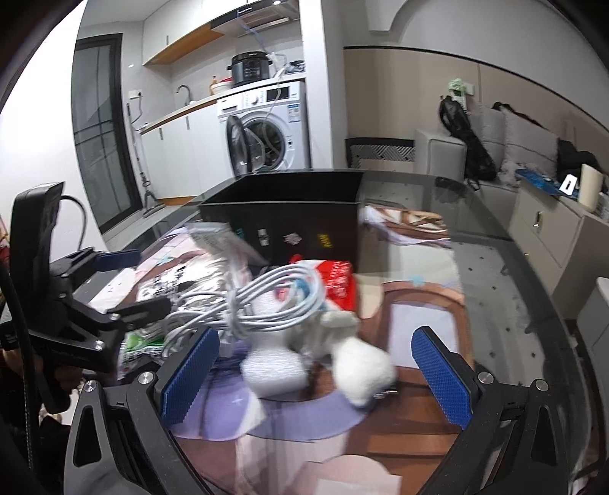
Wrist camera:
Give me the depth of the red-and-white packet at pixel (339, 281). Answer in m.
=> In camera coordinates, the red-and-white packet at pixel (339, 281) has a depth of 0.194 m.
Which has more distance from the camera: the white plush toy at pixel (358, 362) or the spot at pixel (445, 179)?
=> Of the spot at pixel (445, 179) and the white plush toy at pixel (358, 362), the camera is farther from the spot at pixel (445, 179).
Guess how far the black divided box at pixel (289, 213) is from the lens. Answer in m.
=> In this image, the depth of the black divided box at pixel (289, 213) is roughly 0.209 m.
